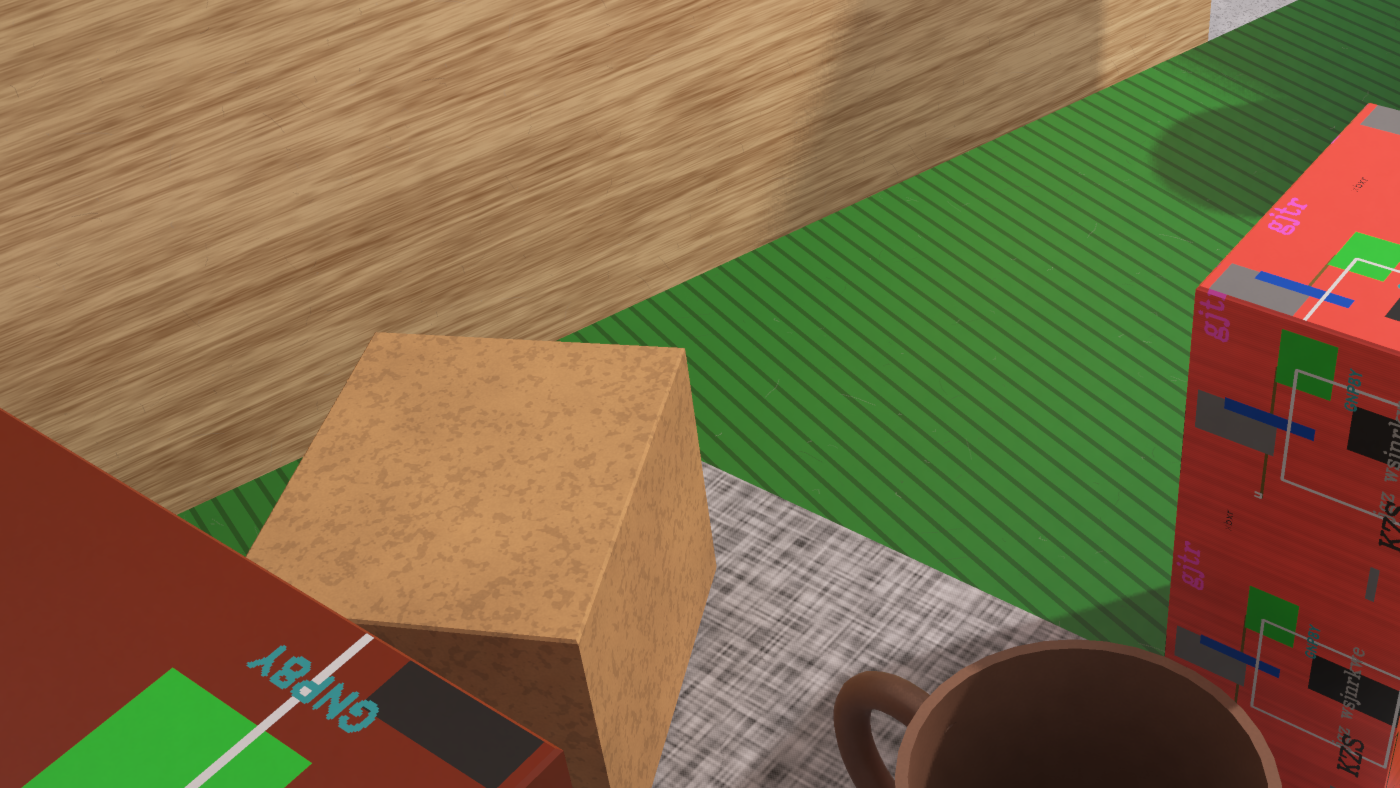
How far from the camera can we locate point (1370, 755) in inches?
18.44

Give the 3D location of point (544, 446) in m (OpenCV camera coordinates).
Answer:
(-0.045, 0.015, 0.506)

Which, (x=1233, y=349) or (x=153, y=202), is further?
(x=153, y=202)

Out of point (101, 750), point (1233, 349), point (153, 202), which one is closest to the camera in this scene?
point (101, 750)

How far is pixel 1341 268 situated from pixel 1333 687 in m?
0.12

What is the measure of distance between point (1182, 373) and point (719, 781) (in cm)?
24.5

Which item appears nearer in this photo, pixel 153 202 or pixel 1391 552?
pixel 1391 552

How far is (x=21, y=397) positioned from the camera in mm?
845

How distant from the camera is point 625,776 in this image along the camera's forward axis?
19.55 inches

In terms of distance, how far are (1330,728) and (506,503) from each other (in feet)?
0.76

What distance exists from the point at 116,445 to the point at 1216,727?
62.4 centimetres

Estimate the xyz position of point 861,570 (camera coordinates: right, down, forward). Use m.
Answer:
(0.054, 0.059, 0.587)

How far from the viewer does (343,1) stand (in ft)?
2.73

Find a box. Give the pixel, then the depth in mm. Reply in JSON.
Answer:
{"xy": [515, 531], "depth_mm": 479}

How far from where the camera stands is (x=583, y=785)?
484 millimetres

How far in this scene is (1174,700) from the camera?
1.422 feet

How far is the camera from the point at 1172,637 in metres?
0.49

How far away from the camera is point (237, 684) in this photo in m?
0.28
